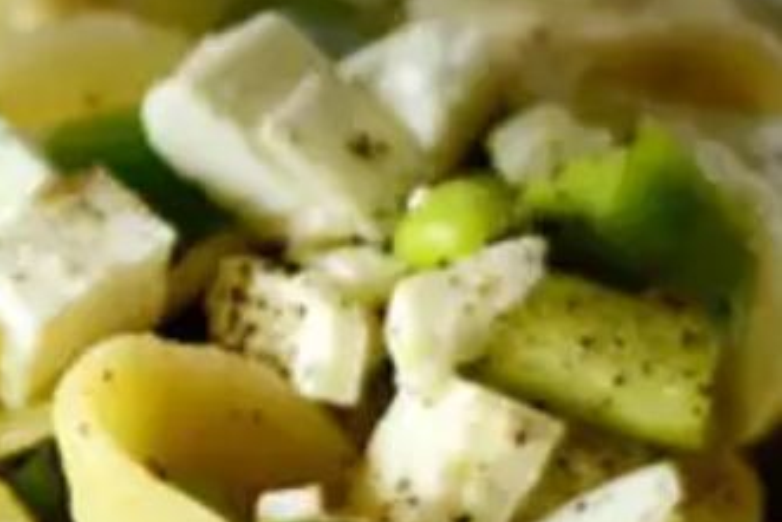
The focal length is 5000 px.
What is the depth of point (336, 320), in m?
0.37
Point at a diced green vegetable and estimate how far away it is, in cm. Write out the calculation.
Position in the image: (610, 360)
Edges: (494, 329), (714, 390)
Span in the image = sqrt((714 - 494)**2 + (390 - 329)**2) = 228 px
Actual span ~ 1.7 cm
Depth = focal length * actual span / span in the image = 5000 * 1.7 / 228 = 37.3 cm
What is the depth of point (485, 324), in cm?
36.2
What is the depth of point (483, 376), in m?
0.36
